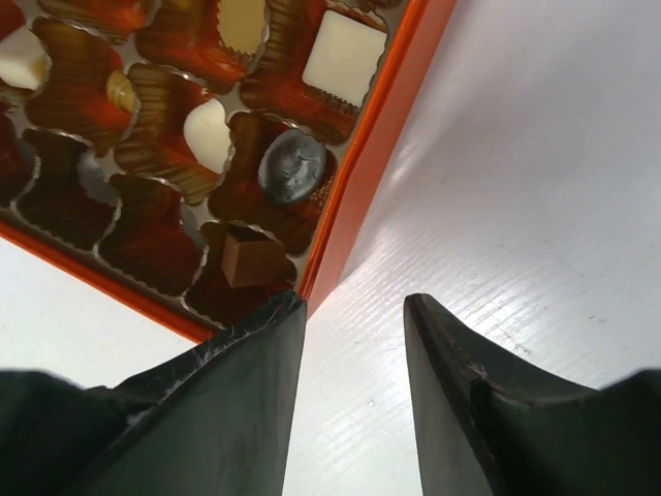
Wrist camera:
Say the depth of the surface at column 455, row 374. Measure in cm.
~7.9 cm

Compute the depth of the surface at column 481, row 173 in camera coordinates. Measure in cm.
~18.0 cm

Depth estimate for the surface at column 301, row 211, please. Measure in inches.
~6.9 in

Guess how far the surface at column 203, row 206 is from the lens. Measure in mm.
~168 mm

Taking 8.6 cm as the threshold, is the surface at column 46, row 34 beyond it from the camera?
yes

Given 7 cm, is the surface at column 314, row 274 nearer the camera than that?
no

